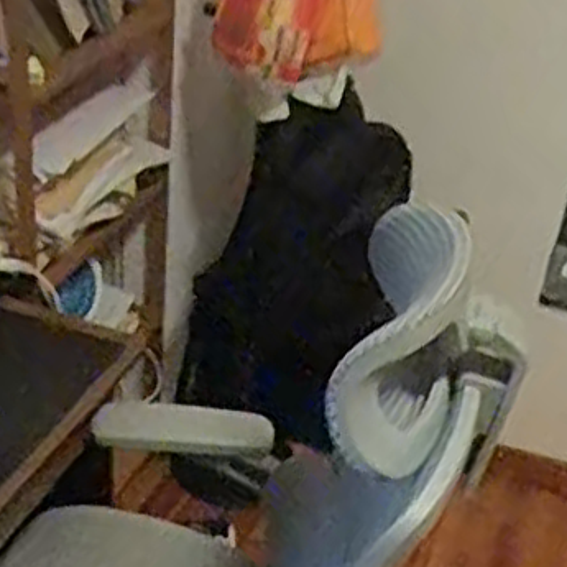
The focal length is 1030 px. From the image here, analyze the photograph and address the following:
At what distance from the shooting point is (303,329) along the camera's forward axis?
6.350 feet

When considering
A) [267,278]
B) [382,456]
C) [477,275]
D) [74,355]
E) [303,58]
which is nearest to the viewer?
[382,456]

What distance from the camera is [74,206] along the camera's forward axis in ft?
5.188

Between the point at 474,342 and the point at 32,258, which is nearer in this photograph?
the point at 474,342

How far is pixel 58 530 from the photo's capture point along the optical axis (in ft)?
4.645

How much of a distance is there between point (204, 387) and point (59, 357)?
2.040ft

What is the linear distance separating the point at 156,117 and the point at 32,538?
0.768 m

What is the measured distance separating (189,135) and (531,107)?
65.1cm

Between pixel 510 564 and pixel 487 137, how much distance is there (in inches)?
33.16

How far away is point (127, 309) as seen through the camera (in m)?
1.991

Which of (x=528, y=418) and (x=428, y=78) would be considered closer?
(x=428, y=78)

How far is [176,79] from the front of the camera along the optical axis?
1.845m

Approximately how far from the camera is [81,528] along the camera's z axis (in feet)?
4.678

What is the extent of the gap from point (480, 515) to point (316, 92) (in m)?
0.923

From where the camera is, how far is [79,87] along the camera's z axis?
1.599 m

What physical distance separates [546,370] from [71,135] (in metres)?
1.132

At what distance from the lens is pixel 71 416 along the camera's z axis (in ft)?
4.252

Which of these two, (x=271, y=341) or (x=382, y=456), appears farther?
(x=271, y=341)

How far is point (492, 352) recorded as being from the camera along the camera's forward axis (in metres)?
0.925

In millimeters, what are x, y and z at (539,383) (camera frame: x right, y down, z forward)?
(539, 212, 2189)

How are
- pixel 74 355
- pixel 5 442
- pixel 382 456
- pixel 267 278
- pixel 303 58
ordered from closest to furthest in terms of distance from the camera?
pixel 382 456, pixel 5 442, pixel 74 355, pixel 303 58, pixel 267 278

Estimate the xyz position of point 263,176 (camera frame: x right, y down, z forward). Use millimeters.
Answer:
(-35, -181, 1793)

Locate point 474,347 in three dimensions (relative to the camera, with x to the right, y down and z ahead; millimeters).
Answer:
(167, 57, 913)
